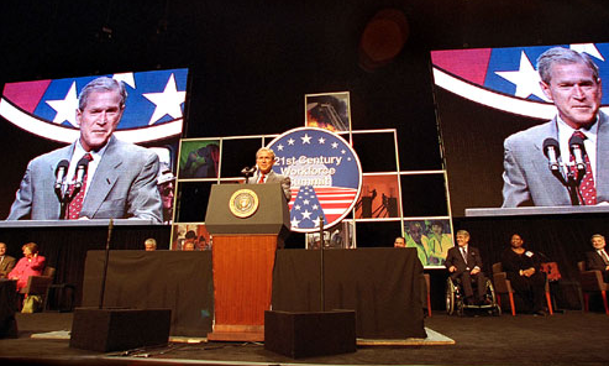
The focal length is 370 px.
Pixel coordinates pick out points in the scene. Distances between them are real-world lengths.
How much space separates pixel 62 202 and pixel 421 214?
582cm

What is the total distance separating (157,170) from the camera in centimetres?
617

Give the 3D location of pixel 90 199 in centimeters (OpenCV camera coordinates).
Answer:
(-340, 26, 613)

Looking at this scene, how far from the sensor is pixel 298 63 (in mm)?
6800

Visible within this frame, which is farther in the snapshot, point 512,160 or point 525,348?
point 512,160

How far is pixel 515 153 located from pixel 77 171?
7.02 metres

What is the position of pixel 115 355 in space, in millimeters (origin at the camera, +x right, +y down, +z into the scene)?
(-943, 865, 1928)

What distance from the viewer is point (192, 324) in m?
2.76

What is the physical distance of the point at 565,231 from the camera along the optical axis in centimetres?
575

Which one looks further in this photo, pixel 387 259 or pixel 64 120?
pixel 64 120

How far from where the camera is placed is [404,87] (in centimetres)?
641

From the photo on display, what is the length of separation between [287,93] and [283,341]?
17.8 feet

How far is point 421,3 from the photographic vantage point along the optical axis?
6.42 meters

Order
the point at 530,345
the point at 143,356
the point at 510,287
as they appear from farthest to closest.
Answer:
the point at 510,287 → the point at 530,345 → the point at 143,356

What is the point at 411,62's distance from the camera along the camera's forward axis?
6.48m

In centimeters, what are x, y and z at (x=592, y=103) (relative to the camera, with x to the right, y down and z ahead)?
(445, -123, 534)

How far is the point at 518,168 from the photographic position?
530 cm

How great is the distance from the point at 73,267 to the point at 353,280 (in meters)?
6.14

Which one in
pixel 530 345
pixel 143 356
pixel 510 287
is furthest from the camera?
pixel 510 287

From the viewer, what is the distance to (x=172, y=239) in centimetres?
589

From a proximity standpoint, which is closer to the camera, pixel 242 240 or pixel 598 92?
pixel 242 240

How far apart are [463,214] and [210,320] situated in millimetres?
4024

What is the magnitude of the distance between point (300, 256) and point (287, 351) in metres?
0.90
